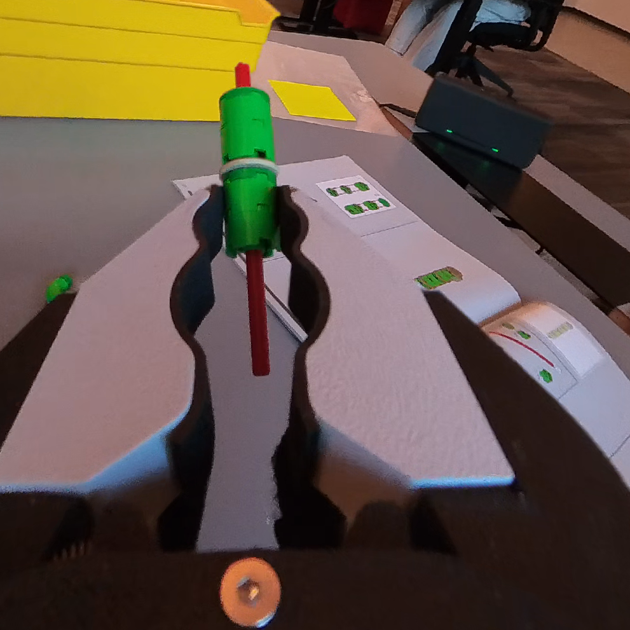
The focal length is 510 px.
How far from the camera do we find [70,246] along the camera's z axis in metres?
0.276

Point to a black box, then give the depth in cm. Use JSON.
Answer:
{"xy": [481, 121], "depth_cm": 53.2}

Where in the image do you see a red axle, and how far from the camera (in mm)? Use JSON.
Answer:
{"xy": [257, 319], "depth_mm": 143}

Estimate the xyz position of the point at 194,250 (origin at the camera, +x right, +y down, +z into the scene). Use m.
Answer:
(-0.025, -0.014, 0.102)

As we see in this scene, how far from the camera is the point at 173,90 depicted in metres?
0.377

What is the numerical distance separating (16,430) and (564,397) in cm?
30.2

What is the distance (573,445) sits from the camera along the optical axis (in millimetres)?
76

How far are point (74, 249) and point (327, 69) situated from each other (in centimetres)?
45.1

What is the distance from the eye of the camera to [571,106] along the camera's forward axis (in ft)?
11.477

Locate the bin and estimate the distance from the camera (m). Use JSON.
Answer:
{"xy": [45, 48], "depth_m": 0.303}

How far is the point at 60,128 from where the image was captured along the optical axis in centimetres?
34.8

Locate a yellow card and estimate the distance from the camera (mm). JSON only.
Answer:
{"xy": [309, 100], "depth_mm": 522}

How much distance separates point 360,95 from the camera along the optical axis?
1.882 ft

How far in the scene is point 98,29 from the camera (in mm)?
309

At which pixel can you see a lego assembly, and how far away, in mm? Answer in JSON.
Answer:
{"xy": [246, 154], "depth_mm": 135}

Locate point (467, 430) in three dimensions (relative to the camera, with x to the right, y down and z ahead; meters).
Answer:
(0.020, 0.014, 0.076)

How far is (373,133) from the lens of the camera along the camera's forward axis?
0.509 meters
